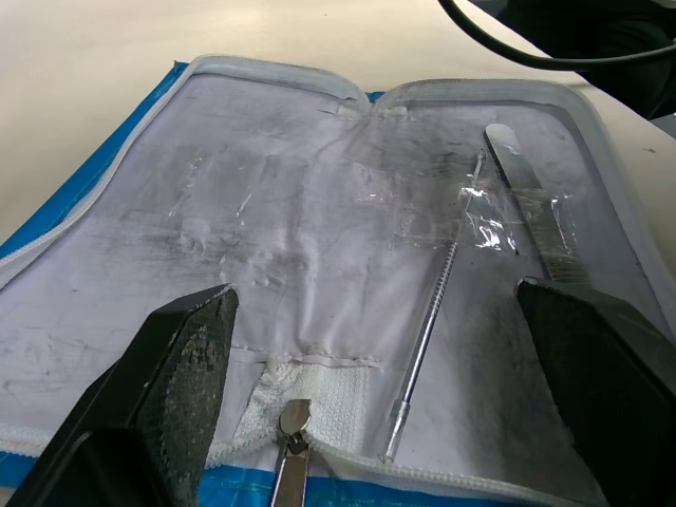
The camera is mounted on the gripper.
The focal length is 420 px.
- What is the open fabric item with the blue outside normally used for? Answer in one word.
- Storage
- What's the distance from my viewpoint to pixel column 353, row 20?
- 0.275 m.
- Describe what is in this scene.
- An open zippered case with a worn, pale lining and a blue outside lies on a light-coloured surface. Two slim metal tools rest on its right side near some clear plastic, and two black gripper jaws reach in from the bottom corners. A dark cable crosses the top right.
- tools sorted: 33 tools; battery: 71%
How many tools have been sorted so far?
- 33 tools
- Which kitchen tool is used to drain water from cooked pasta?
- A colander
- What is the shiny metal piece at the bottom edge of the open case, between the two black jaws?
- It is a metal zipper pull.
